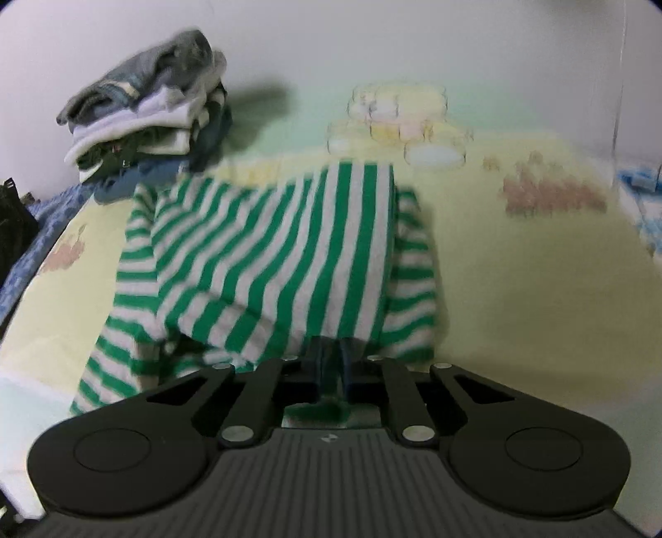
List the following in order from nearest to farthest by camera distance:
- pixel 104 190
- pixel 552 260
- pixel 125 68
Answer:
pixel 552 260, pixel 125 68, pixel 104 190

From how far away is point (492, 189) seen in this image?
0.786 ft

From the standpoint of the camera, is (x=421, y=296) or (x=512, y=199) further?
(x=512, y=199)

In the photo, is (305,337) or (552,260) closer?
(305,337)

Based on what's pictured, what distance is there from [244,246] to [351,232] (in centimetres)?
6.9

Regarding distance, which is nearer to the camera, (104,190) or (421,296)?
(421,296)

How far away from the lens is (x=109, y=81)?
0.259 m

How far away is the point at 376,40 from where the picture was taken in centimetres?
39.6

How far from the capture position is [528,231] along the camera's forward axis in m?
0.202

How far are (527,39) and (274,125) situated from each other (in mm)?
463

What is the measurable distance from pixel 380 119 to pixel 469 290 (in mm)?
274

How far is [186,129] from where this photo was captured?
30.3 cm

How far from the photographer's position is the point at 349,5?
351 millimetres

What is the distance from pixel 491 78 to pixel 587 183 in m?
0.307

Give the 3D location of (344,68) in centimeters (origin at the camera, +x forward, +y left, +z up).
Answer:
(44.2, -2.3, 34.0)

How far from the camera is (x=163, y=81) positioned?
0.263m

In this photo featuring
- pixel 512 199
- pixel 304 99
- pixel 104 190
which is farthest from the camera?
pixel 304 99

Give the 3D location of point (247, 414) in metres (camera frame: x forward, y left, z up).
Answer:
(0.062, 0.019, -0.033)

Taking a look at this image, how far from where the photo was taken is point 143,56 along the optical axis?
271 millimetres

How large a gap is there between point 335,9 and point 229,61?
0.204 meters

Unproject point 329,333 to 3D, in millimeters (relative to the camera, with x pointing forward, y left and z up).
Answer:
(149, 1, -31)

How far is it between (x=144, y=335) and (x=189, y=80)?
1.023 ft

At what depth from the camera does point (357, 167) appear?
0.210m
